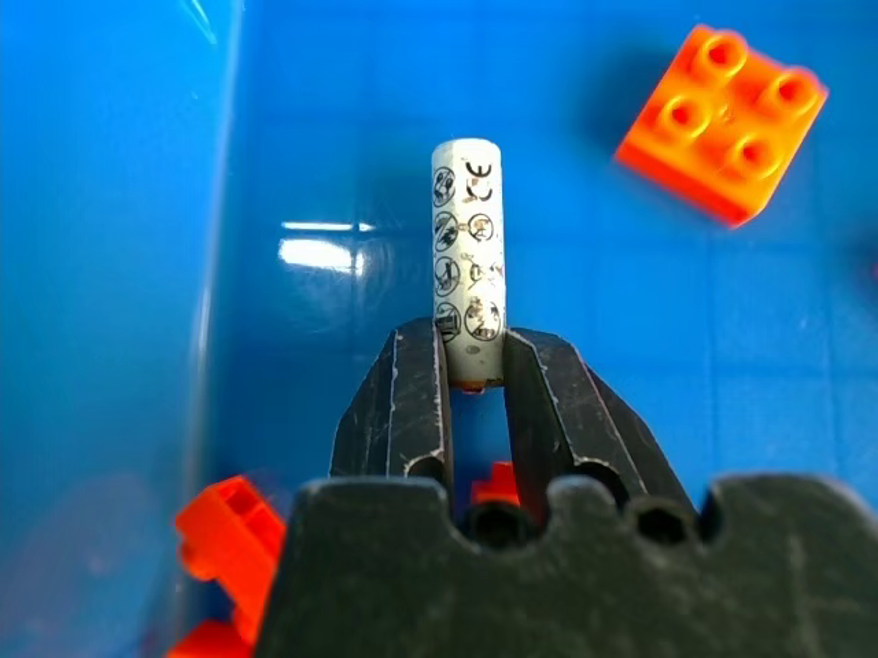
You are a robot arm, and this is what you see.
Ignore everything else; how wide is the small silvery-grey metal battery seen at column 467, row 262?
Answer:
0.6 inches
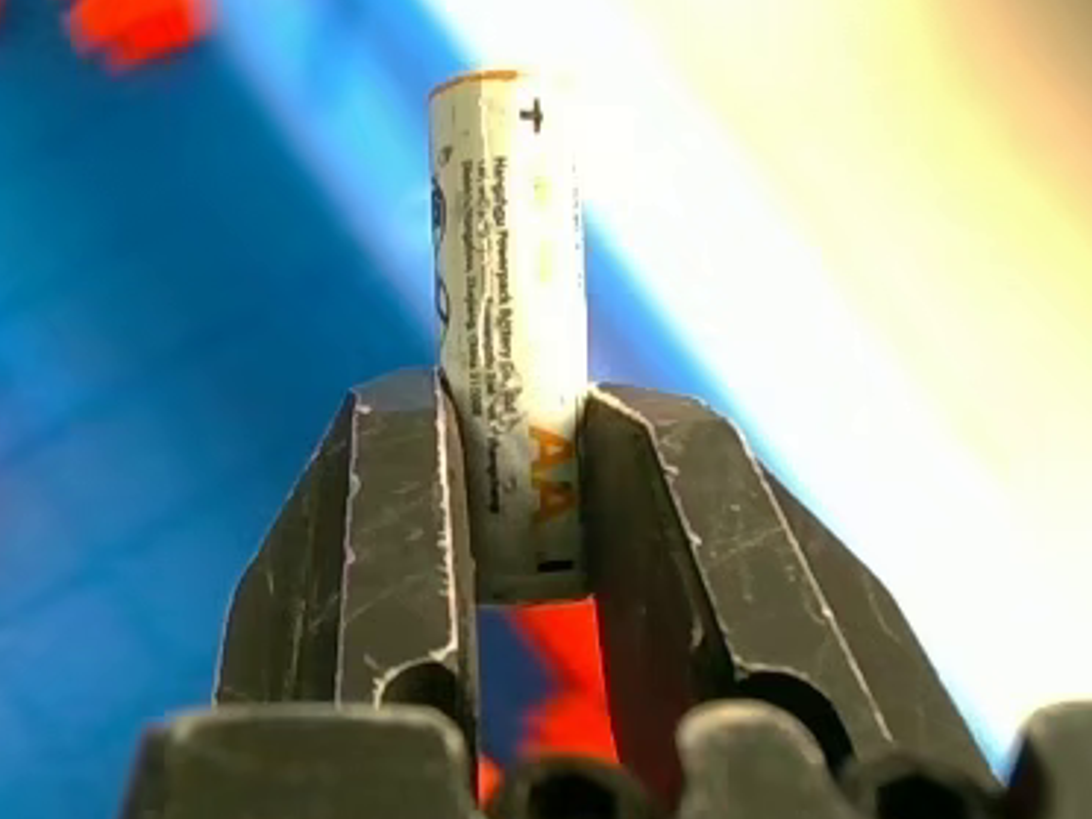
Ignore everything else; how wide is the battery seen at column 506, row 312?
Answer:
0.5 inches
